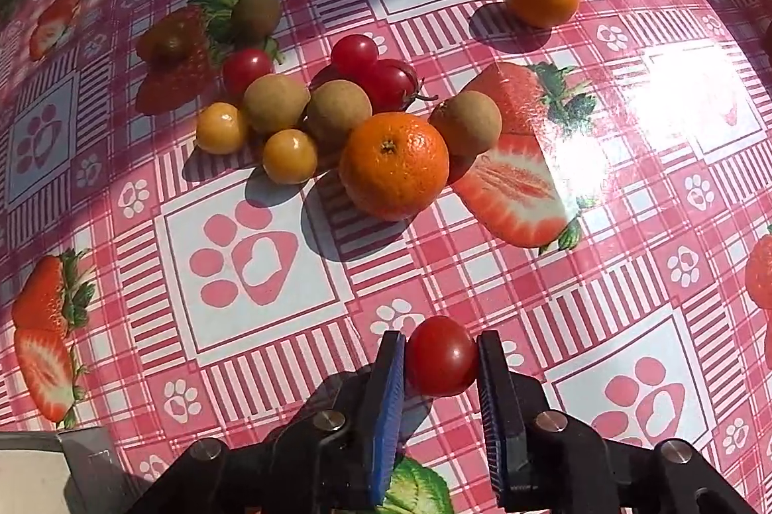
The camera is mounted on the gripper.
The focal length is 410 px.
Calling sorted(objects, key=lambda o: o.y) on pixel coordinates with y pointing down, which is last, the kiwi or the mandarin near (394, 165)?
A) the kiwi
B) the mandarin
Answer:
B
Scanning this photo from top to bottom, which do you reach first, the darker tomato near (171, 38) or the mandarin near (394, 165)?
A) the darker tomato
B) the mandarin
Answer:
A
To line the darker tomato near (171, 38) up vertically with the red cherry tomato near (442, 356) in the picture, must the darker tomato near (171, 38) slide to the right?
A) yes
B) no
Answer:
A
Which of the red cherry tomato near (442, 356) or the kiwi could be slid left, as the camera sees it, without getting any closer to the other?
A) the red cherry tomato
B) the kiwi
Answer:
B
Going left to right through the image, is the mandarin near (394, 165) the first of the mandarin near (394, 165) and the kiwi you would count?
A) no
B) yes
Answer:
A
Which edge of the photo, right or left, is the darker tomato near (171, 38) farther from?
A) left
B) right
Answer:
B
